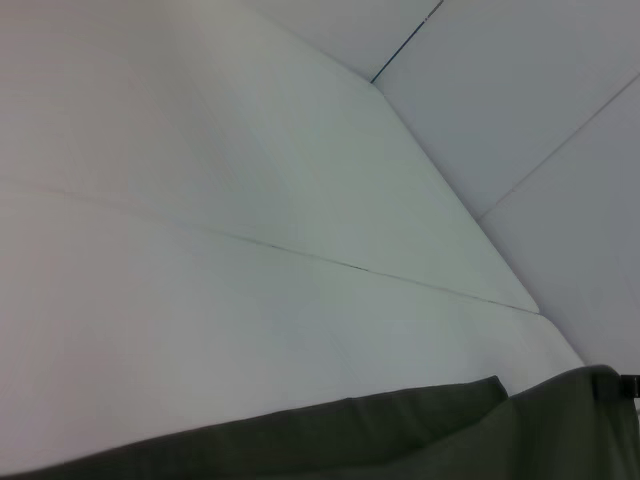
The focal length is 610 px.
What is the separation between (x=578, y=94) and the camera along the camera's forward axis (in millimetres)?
958

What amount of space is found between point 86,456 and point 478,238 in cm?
80.2

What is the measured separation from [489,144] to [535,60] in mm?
151

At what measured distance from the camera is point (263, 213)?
544 mm

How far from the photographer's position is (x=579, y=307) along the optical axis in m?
0.905

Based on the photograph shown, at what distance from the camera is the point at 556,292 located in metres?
0.931

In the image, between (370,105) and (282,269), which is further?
(370,105)

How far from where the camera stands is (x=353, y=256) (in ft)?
1.993

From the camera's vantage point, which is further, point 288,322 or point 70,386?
point 288,322

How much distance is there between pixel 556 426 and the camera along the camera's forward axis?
543 millimetres

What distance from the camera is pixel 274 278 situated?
479 mm

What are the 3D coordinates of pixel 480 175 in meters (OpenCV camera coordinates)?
(0.287, -0.117, 1.052)

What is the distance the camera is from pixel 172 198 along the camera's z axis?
0.462m

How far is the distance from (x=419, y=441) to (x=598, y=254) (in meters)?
0.575

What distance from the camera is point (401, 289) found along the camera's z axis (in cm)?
63.1

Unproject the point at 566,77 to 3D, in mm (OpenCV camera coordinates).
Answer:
(401, -263, 975)

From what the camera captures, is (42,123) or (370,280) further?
(370,280)

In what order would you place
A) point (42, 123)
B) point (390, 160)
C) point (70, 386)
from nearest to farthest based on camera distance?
point (70, 386), point (42, 123), point (390, 160)

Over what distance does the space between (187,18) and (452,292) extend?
0.474 meters

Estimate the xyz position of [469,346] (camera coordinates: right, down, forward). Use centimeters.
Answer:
(16.5, 10.9, 64.6)

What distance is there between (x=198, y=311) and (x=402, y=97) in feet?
2.957

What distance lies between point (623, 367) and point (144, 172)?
715 millimetres

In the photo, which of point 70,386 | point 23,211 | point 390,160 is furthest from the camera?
point 390,160
